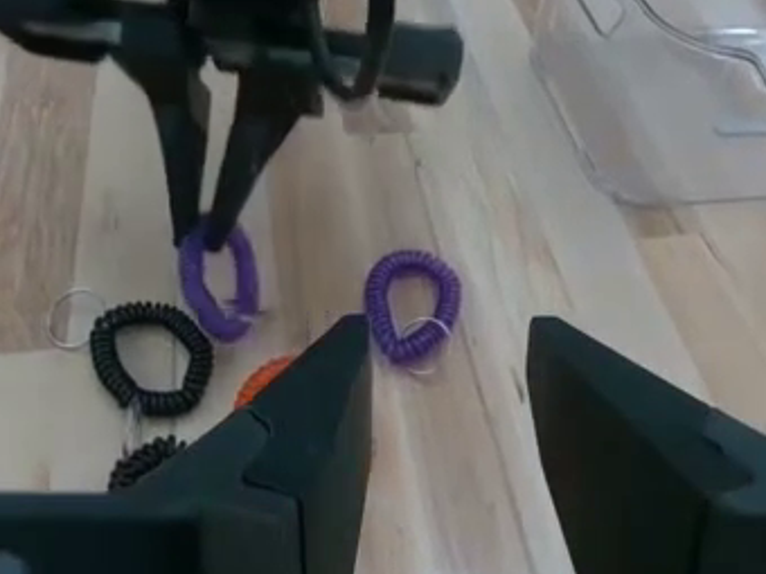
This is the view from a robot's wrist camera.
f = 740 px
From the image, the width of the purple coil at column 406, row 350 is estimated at 4.0 cm.
